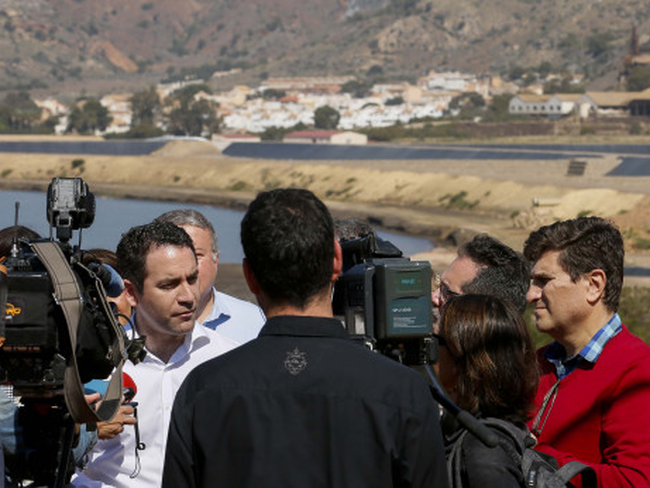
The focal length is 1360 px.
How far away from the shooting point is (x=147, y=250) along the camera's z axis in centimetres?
548

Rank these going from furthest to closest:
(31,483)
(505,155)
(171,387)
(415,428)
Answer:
(505,155)
(171,387)
(31,483)
(415,428)

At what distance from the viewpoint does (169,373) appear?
5.44m

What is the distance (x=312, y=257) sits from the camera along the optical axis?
3542 mm

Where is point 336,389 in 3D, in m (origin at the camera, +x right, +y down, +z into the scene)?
(0.03, 0.37, 3.41)

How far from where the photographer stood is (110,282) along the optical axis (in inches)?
178

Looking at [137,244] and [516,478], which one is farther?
[137,244]

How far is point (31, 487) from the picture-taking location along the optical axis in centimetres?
411

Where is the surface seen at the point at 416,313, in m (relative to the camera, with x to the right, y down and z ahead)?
(0.25, 0.19, 3.72)

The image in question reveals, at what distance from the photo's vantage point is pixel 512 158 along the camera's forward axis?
7758 cm

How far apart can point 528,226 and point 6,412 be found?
173 feet

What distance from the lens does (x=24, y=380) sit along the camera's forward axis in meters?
3.84

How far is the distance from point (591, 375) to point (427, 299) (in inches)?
49.3

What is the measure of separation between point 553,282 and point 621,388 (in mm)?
489

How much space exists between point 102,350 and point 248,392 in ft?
2.22

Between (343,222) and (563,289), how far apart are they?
162 centimetres

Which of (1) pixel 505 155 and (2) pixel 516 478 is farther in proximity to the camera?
(1) pixel 505 155

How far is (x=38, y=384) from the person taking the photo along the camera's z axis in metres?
3.83

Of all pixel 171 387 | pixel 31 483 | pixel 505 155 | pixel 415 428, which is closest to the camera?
pixel 415 428

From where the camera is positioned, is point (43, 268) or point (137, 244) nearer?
point (43, 268)

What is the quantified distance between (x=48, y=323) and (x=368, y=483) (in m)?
1.03

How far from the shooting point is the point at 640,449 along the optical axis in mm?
4524

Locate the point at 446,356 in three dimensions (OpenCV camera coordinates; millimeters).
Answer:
(381, 352, 4256)
